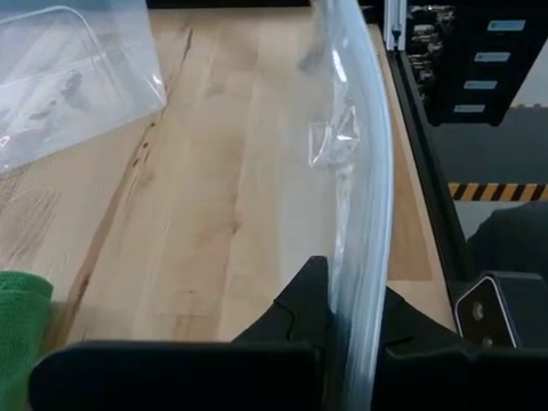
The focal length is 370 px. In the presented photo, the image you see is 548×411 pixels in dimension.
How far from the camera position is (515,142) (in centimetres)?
136.3

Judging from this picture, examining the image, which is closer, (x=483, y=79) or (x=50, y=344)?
(x=50, y=344)

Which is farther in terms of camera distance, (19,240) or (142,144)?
(142,144)

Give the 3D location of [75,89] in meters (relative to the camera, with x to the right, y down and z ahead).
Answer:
(-0.157, -0.092, 0.300)

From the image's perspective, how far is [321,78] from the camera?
0.378m

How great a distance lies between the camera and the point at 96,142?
0.332 meters

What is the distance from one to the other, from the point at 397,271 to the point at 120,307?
0.178 meters

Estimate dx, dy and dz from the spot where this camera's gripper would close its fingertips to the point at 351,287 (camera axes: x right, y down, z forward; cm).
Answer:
(0.3, -0.2, -2.8)

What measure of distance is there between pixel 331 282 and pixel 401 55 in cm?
38.1

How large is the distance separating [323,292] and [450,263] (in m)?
0.194

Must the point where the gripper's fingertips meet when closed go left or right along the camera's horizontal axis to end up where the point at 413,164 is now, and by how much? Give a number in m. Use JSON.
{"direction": "right", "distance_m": 0.099}

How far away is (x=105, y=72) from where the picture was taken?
0.303 m

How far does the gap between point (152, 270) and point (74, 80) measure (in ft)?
0.546

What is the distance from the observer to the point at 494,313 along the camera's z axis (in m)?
0.171

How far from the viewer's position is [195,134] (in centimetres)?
33.2

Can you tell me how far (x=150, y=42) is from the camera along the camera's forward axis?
307 mm

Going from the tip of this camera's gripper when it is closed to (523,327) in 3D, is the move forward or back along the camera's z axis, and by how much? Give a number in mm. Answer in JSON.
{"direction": "forward", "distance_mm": 50}

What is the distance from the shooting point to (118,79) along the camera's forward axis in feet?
1.025

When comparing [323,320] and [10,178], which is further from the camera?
[10,178]

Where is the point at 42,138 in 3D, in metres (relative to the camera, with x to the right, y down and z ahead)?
(-0.192, -0.056, 0.314)

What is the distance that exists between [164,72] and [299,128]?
16.7 centimetres

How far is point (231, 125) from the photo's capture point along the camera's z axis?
33.6 centimetres

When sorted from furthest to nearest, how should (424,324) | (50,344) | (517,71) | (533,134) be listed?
(533,134) > (517,71) > (50,344) > (424,324)

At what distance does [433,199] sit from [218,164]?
0.561ft

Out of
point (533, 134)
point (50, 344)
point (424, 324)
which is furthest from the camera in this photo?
point (533, 134)

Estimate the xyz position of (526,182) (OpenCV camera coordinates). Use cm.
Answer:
(88.0, -8.1, 124.3)

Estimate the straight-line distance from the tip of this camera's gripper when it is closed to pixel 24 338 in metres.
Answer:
0.174
